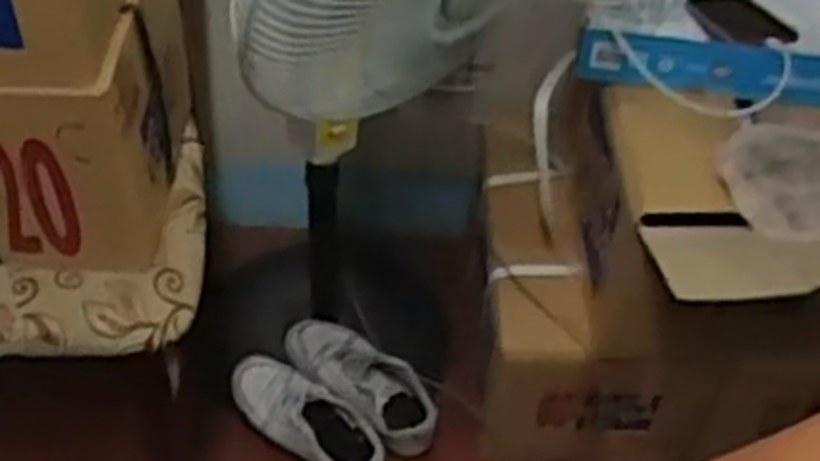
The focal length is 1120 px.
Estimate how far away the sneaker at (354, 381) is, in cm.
160.6
